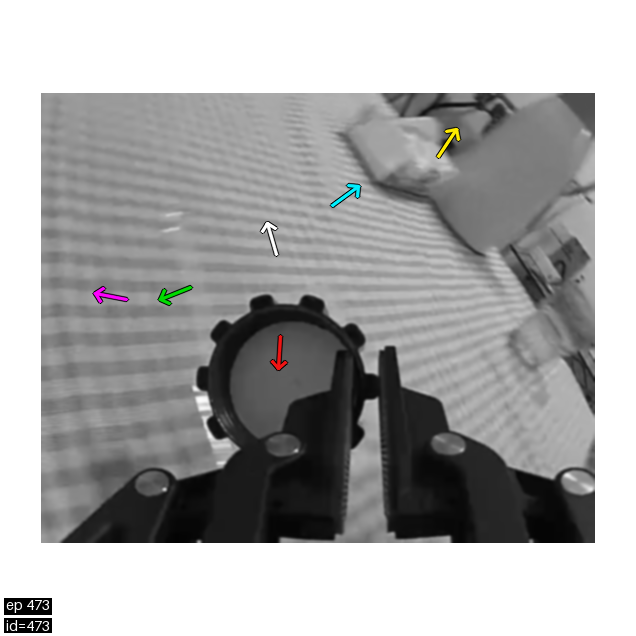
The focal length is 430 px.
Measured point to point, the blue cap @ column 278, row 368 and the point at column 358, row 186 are 365 mm apart.
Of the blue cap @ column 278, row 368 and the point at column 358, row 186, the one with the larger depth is the point at column 358, row 186.
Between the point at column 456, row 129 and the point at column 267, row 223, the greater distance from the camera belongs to the point at column 456, row 129.
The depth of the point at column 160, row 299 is 213 mm.
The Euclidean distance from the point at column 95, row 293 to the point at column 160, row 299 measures 37 mm.
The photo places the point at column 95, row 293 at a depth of 187 mm.
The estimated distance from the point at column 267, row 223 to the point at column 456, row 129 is 2766 mm.
